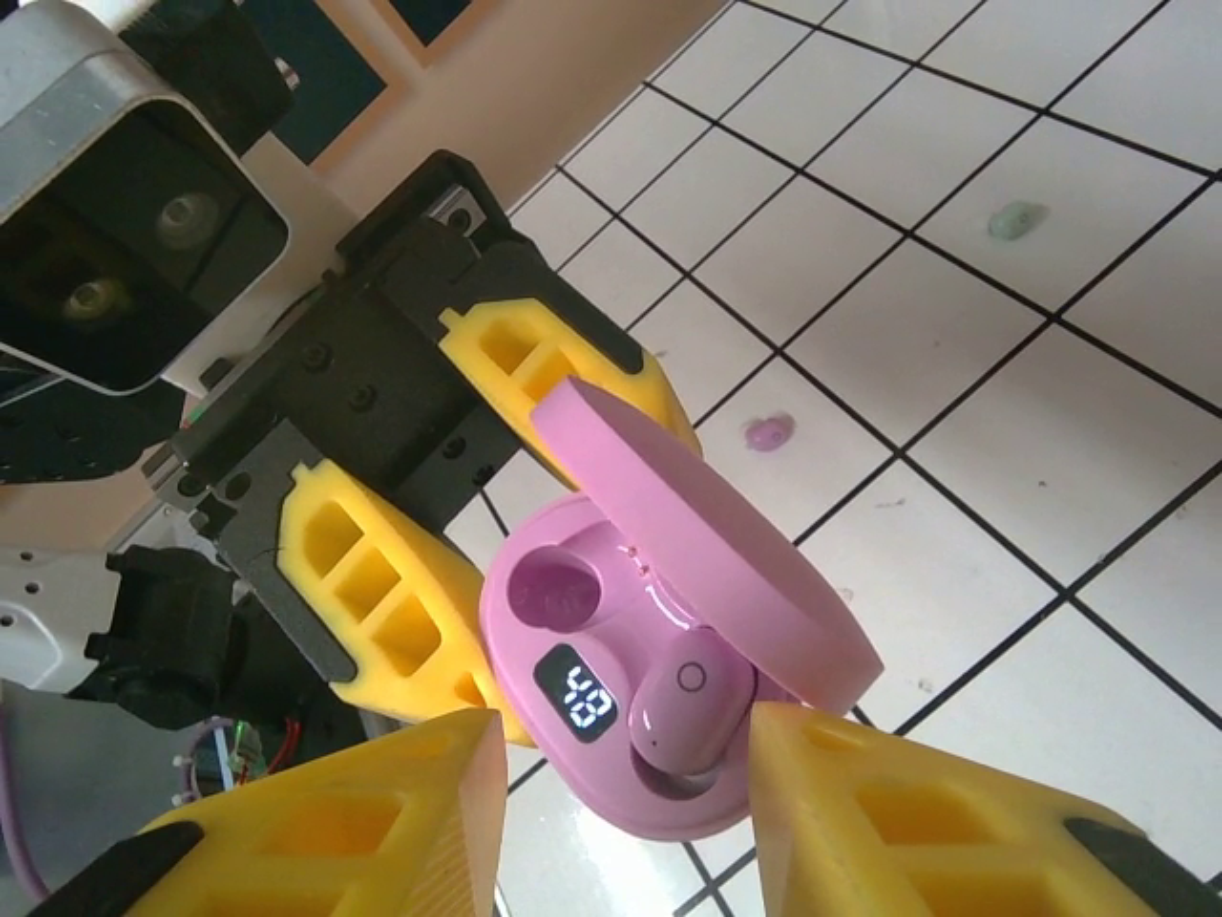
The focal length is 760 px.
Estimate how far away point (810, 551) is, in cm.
38.1
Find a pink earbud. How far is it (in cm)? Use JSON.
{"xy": [694, 698], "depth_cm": 10.6}
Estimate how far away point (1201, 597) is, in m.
0.294
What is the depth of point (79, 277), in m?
0.104
